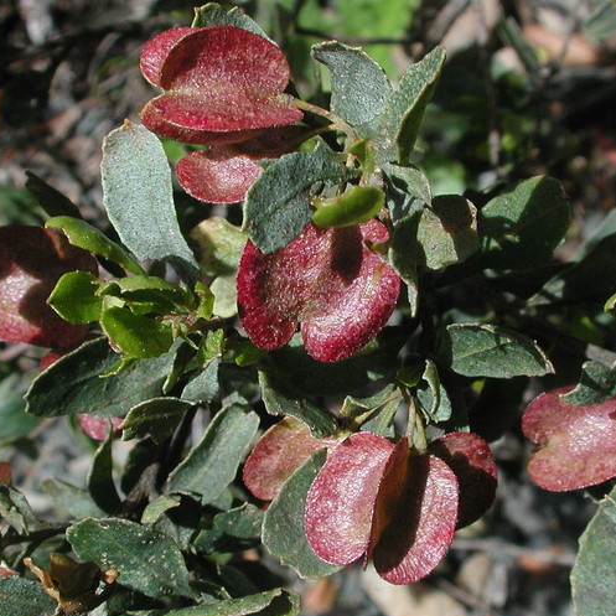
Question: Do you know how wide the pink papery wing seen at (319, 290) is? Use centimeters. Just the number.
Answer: 1.8

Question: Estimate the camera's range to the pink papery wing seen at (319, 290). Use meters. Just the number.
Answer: 0.141

